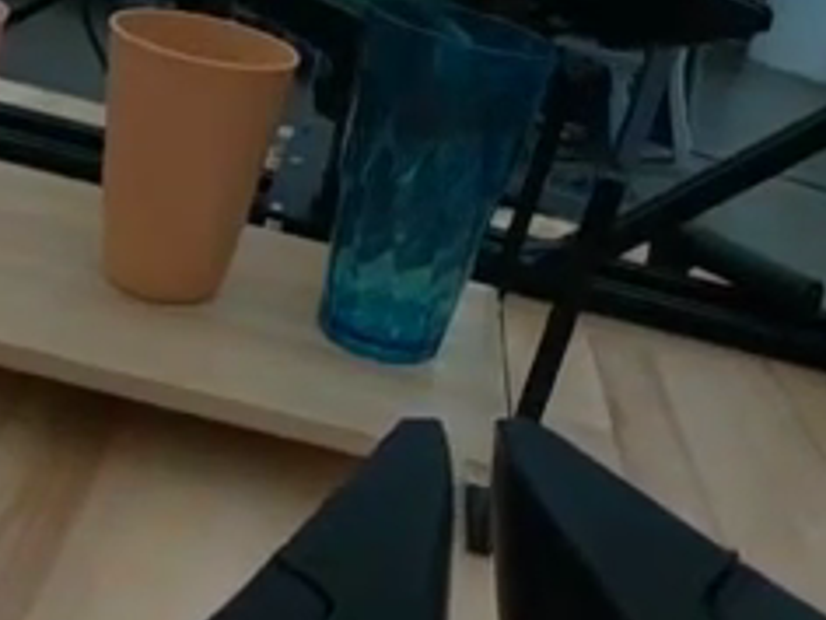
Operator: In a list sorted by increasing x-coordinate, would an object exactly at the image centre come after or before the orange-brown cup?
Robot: After.
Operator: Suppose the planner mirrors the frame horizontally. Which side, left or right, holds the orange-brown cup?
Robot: Right.
